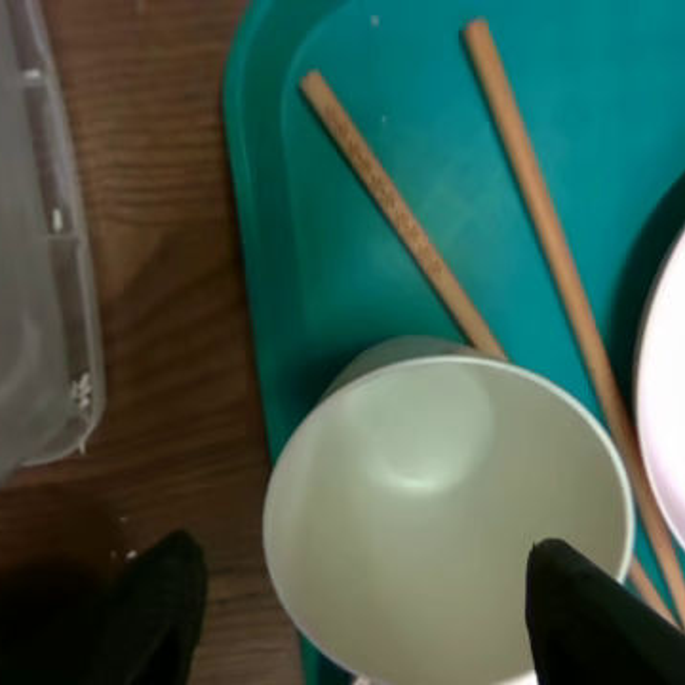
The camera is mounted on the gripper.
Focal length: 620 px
Measured left/right from the fingertips, the teal tray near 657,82 sits 9.2 cm to the right.
Measured left/right from the fingertips, the cup near 450,463 sits 2.6 cm to the right.
The distance between the lens and the cup near 450,463 is 19.9 cm.
